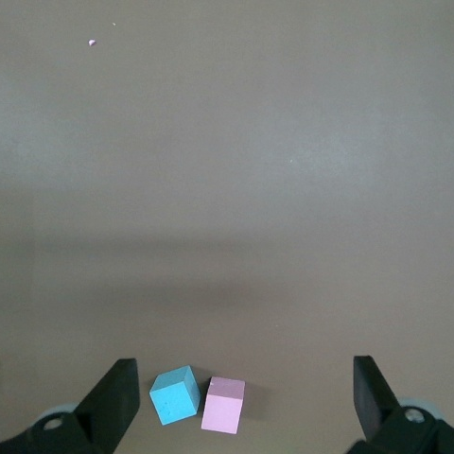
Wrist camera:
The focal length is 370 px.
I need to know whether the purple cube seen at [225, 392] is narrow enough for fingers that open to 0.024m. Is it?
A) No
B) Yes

A

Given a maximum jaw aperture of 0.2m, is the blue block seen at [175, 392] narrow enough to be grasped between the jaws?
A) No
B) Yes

B

